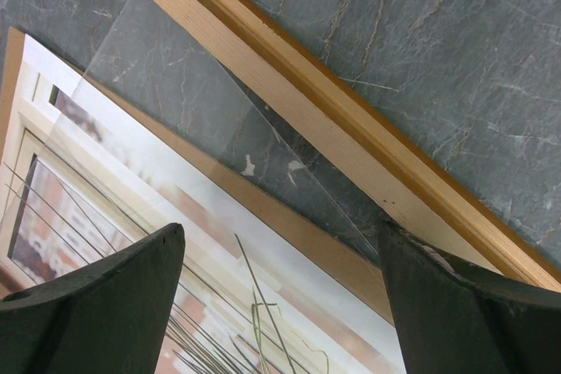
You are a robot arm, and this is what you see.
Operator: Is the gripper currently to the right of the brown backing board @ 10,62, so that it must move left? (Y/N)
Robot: Y
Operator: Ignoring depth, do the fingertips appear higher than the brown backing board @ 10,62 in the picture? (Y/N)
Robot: N
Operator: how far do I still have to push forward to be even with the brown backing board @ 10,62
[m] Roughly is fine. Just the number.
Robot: 0.11
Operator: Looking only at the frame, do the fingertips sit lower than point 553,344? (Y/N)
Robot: N
